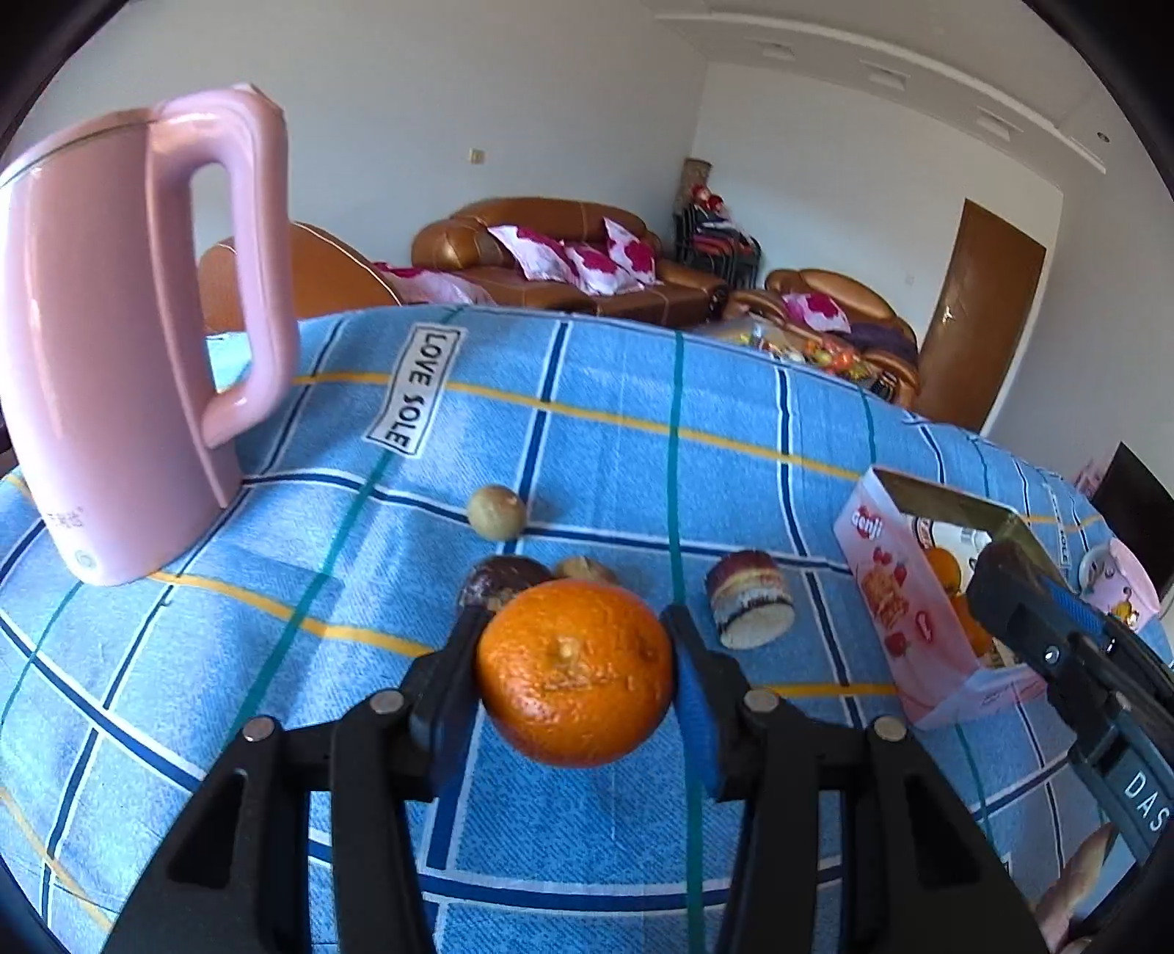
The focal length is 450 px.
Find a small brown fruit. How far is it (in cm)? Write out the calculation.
Location: (495, 511)
Endpoints: (467, 512), (526, 512)
Span in the image = 526 − 467 = 59 px
Physical span ≈ 2.7 cm
Distance from the camera = focal length × physical span ÷ span in the image = 450 × 2.7 ÷ 59 = 20.6 cm
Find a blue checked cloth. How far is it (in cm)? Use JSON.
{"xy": [336, 564], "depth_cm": 17.5}
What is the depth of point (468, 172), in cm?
197.0
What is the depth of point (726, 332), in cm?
175.5
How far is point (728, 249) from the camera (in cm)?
310.9
